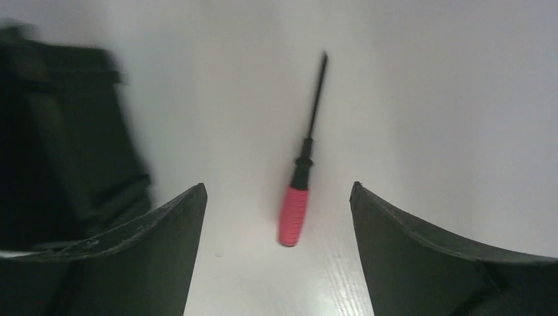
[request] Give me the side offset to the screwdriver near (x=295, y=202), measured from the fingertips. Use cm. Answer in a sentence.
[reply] The side offset from the fingertips to the screwdriver near (x=295, y=202) works out to 1.4 centimetres to the right.
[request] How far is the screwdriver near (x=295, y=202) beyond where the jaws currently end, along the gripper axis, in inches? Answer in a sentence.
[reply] The forward distance from the fingertips along the tool axis to the screwdriver near (x=295, y=202) is 1.7 inches.
